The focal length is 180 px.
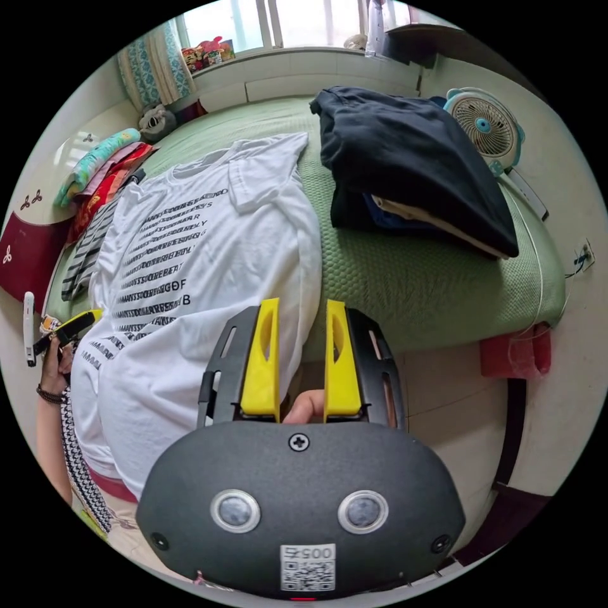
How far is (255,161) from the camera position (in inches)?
10.04

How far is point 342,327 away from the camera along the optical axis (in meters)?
0.09

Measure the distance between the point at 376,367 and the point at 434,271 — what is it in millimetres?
161

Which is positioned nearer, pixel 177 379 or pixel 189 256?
pixel 177 379

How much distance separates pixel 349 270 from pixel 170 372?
219 mm

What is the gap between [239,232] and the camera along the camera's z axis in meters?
0.19

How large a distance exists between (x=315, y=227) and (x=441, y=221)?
0.413 feet

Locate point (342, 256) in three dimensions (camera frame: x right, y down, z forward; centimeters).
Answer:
(3.9, -5.4, 17.7)

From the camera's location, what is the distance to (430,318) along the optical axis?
17.5cm

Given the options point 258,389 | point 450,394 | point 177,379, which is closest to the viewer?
point 258,389

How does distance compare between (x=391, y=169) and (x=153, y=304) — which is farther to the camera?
(x=153, y=304)

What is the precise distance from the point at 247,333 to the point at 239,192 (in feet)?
0.80

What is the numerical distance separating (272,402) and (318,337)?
0.12 metres

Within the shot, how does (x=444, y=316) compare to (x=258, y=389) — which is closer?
(x=258, y=389)

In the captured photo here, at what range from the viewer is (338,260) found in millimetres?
176

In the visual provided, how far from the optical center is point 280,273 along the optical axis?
0.570 ft

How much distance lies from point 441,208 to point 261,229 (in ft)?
0.59

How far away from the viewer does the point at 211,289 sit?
0.18 metres

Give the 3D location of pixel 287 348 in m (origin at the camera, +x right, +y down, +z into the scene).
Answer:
(-0.017, 0.037, 0.164)

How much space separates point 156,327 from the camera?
0.17m

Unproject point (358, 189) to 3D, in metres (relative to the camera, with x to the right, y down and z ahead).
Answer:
(0.034, -0.077, 0.097)

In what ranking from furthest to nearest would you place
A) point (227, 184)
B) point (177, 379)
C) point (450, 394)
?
1. point (450, 394)
2. point (227, 184)
3. point (177, 379)

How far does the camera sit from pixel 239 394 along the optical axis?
6.3 centimetres
